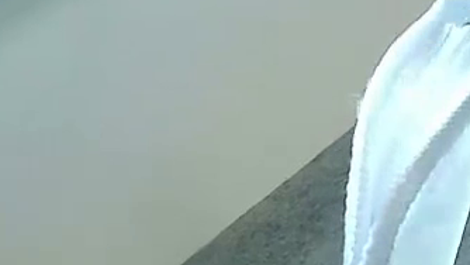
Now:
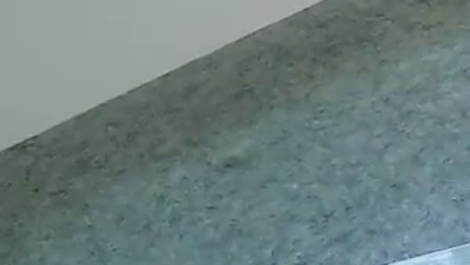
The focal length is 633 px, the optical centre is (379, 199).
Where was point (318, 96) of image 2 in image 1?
[311, 262]
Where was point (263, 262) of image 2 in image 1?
out of view
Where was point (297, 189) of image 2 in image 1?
out of view
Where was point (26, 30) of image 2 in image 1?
out of view
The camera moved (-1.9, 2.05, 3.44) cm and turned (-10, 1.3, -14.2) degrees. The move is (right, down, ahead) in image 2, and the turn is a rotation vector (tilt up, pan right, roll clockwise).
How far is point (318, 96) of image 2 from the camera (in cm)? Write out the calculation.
Same point in image 1: (311, 262)
Lens distortion: small
Without the rotation = (311, 262) rotated by (10, -1.3, 14.2) degrees = (297, 132)
Parallax in y = 132 - 96 = 36 px
Pixels from centre = 132 - 199 = -67 px
Depth = (focal length · move down - pixels from centre · move ahead) / parallax = (633 · 2.05 - (-67) · 3.44) / 36 = (1297.65 - (-230.48)) / 36 = 1528.13 / 36 = 42.4 cm
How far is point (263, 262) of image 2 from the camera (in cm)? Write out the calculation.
Same point in image 1: out of view, so can't triangulate
Depth by eye ≈ 32.9 cm
